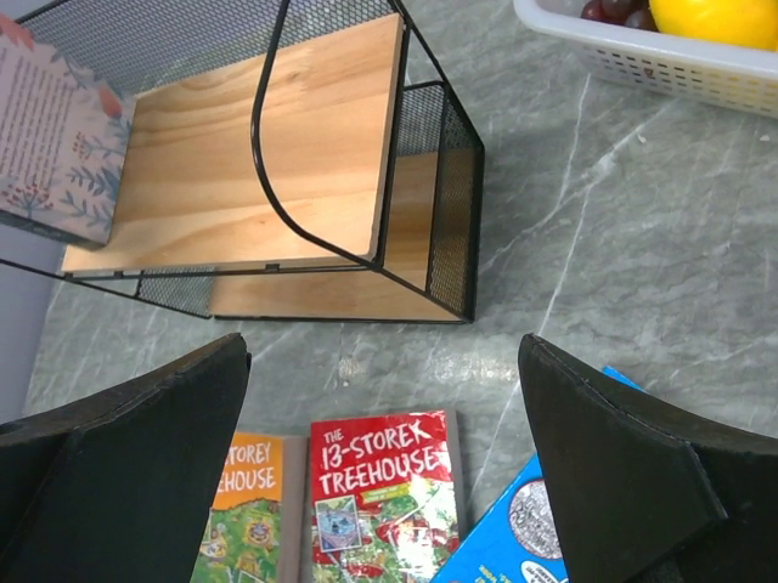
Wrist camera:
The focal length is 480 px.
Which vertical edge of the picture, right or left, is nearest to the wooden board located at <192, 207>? left
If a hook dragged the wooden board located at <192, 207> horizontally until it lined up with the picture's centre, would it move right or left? right
